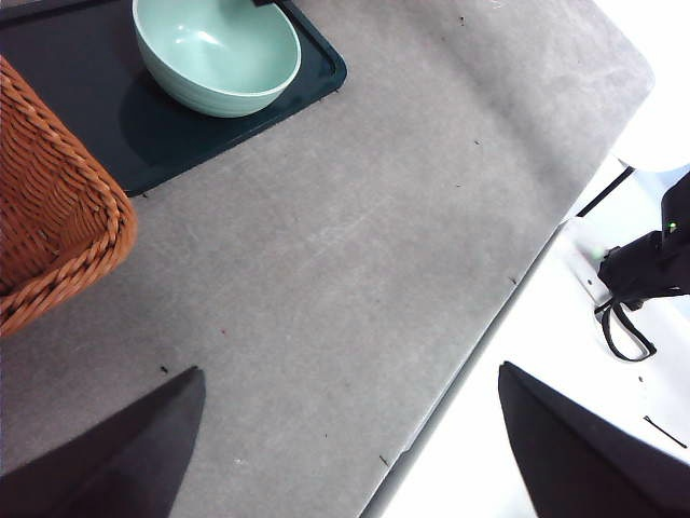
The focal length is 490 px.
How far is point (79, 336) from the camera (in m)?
0.290
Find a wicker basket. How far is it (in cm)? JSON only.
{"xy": [68, 220], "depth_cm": 28.1}
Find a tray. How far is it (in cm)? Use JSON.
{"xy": [76, 51], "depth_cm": 36.3}
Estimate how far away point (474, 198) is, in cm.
49.7
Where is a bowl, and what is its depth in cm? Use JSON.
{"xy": [223, 56], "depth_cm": 41.8}
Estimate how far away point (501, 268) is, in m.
0.471
